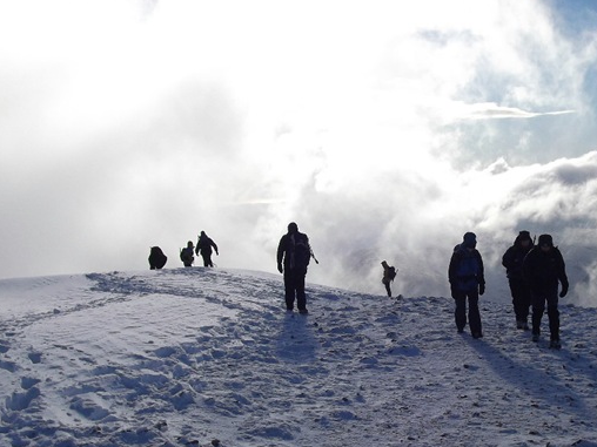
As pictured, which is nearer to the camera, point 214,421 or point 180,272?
point 214,421

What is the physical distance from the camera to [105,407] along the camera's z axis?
9.35 metres

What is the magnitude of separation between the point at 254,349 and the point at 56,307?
6.62 m

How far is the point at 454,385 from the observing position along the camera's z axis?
37.7ft

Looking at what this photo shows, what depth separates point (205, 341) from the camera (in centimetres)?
1321

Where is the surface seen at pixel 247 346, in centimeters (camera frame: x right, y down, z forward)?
(-122, 294, 1358)

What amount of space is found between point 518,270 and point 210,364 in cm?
872

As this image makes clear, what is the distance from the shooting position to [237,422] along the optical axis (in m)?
9.66

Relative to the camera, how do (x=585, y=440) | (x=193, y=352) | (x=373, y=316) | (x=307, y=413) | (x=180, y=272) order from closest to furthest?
1. (x=585, y=440)
2. (x=307, y=413)
3. (x=193, y=352)
4. (x=373, y=316)
5. (x=180, y=272)

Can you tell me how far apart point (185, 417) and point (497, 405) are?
18.1 ft

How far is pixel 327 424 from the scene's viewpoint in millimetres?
9880

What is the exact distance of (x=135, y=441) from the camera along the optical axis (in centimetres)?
856

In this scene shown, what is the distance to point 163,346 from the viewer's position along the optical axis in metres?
12.2

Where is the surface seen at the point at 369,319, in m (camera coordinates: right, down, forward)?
(2.11, 2.86, 16.95)

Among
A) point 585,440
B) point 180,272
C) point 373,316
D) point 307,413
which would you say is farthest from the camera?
point 180,272

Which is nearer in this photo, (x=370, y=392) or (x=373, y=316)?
(x=370, y=392)

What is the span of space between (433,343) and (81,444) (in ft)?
29.6

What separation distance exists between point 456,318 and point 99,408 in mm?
9773

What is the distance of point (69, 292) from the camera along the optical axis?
19.3 m

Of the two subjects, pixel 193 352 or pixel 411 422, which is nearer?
pixel 411 422

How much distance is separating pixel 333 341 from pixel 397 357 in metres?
1.87

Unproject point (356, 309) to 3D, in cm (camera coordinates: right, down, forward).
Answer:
(189, 279, 1854)

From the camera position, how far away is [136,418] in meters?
9.25
